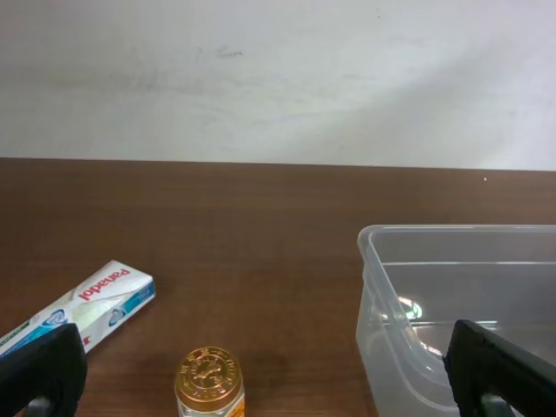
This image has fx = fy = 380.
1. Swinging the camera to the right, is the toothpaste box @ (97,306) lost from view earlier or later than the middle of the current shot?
earlier
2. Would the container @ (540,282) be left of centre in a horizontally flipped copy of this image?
yes
